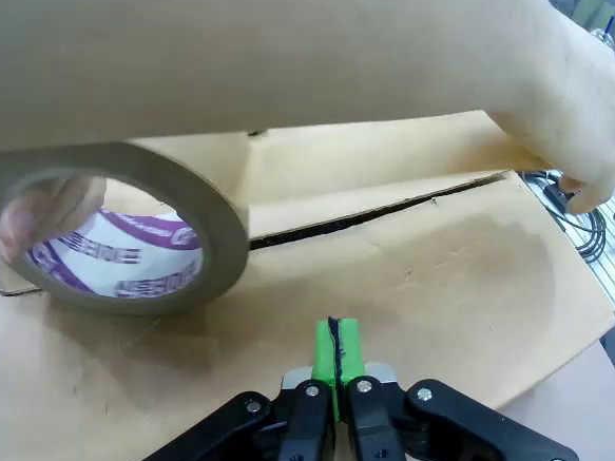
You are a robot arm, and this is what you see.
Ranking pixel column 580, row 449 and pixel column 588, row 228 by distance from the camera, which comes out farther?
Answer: pixel column 588, row 228
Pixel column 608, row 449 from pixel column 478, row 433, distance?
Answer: about 10.7in
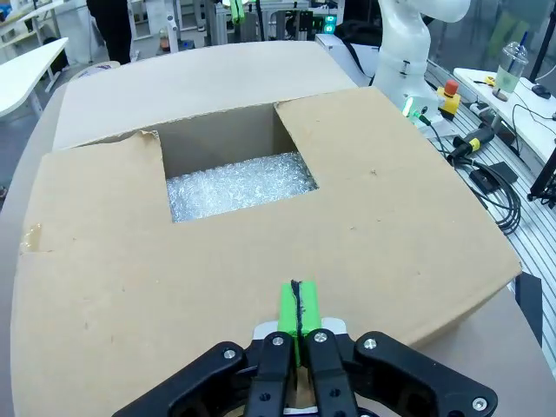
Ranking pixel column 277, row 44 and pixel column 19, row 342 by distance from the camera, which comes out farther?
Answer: pixel column 277, row 44
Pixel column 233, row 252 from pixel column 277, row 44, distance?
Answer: about 12.1in
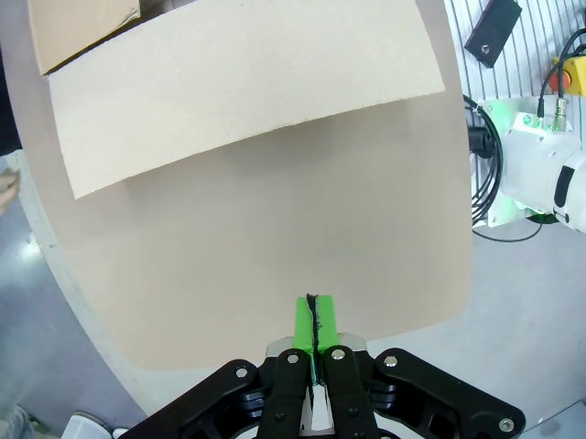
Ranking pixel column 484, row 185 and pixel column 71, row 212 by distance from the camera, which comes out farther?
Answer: pixel column 484, row 185
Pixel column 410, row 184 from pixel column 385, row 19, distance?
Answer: about 8.6in
